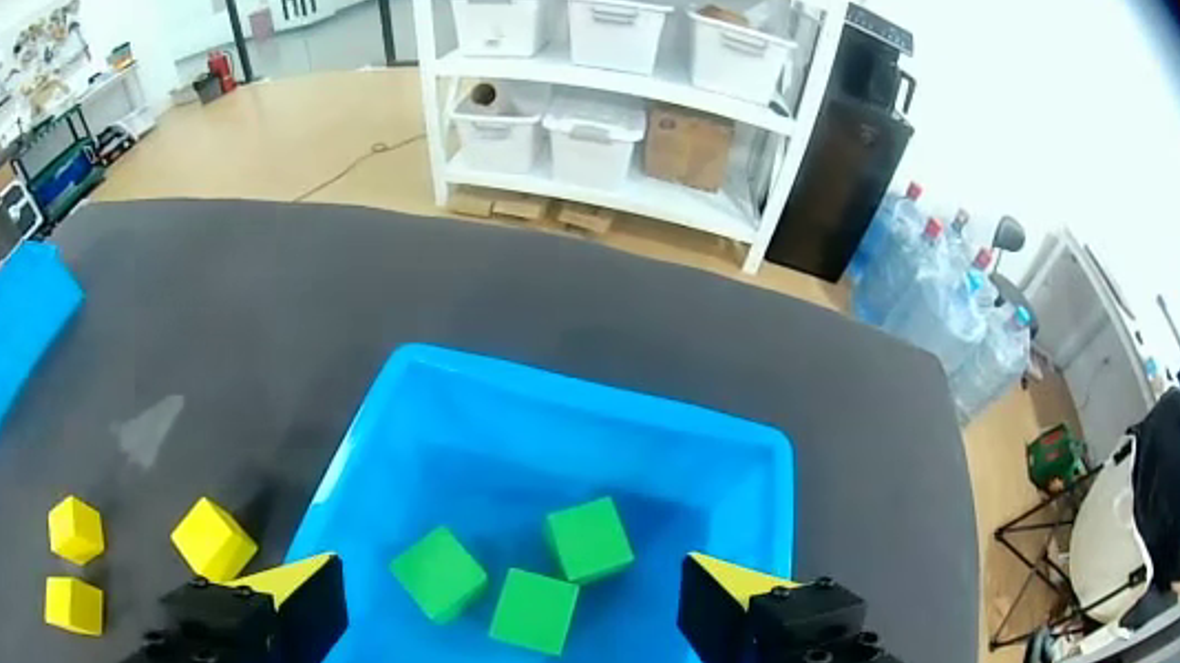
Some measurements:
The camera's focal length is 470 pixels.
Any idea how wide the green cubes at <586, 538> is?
31 mm
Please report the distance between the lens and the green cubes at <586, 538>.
181 mm
